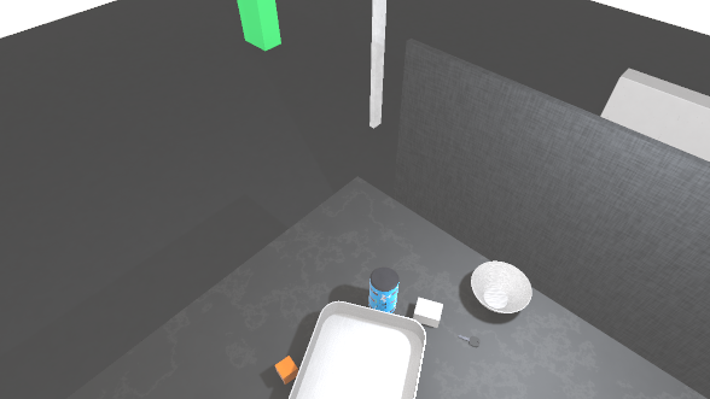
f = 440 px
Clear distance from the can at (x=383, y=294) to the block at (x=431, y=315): 47 mm
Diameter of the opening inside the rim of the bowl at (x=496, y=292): 139 mm
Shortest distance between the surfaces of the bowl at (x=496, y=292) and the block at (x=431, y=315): 77 mm
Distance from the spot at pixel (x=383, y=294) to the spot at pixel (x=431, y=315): 134 mm
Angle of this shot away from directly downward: 43 deg
